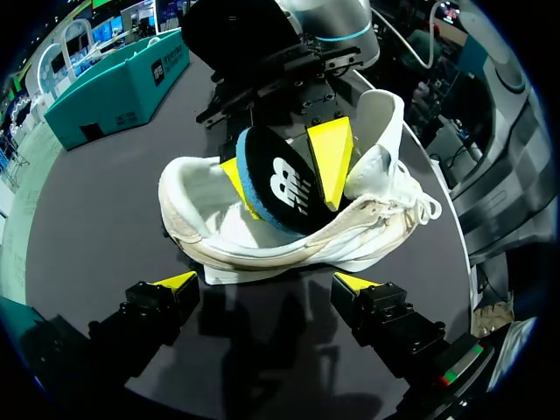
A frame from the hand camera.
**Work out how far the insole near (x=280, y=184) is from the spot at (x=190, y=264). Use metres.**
Estimated: 0.136 m.

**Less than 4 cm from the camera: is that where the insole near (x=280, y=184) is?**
No

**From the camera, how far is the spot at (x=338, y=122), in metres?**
0.088 m from the camera.

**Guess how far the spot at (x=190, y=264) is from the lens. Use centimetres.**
The camera is 17.3 cm from the spot at (x=190, y=264).

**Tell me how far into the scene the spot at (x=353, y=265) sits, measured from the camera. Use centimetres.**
Roughly 17.3 cm.

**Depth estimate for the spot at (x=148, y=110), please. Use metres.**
I'd say 0.253 m.

